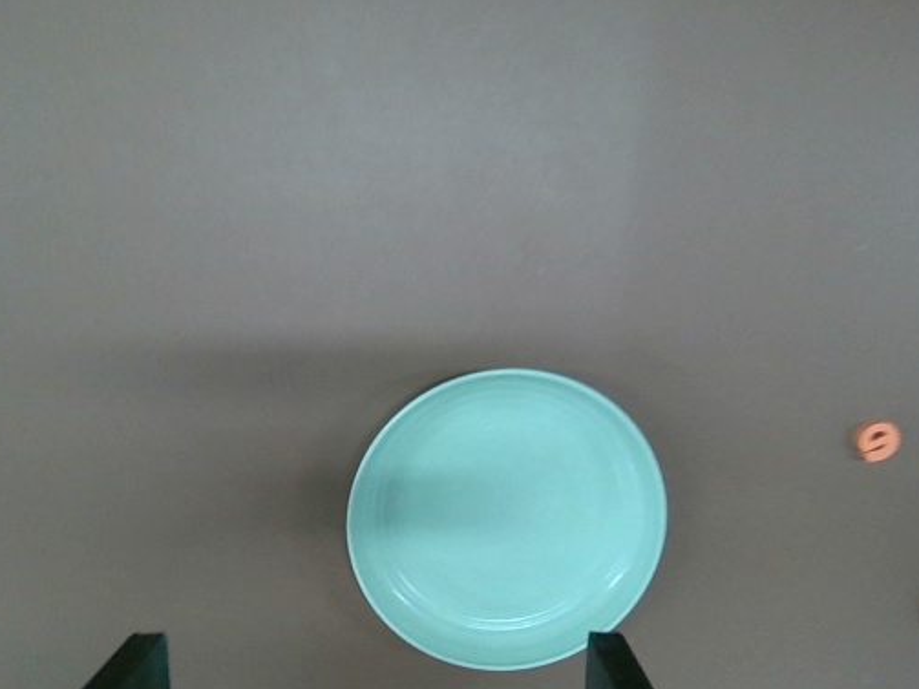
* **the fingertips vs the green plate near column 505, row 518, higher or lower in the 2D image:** lower
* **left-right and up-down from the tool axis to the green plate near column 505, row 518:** right: 6.2 centimeters / down: 5.3 centimeters
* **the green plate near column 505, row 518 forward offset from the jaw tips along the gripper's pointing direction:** 29.3 centimeters
